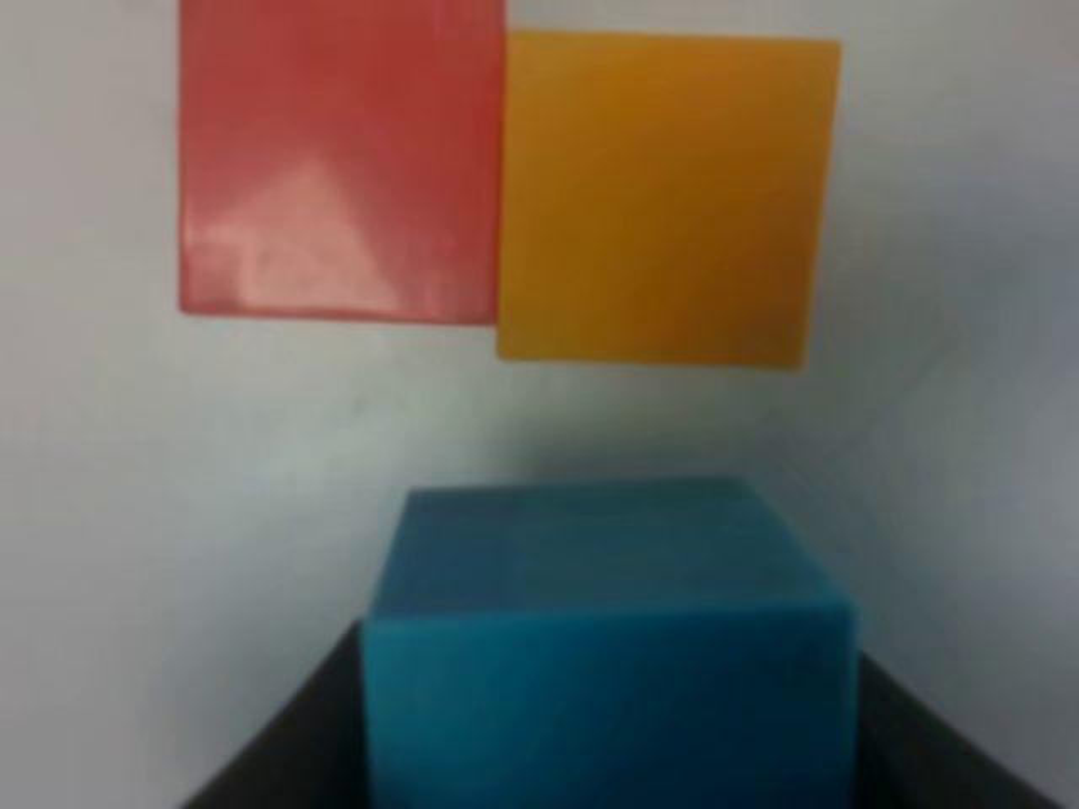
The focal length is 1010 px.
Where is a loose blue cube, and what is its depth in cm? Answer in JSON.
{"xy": [606, 666], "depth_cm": 9.5}
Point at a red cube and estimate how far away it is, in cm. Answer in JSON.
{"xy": [336, 159], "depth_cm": 12.8}
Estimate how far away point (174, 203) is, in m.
0.165
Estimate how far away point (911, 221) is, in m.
0.170
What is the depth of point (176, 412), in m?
0.167
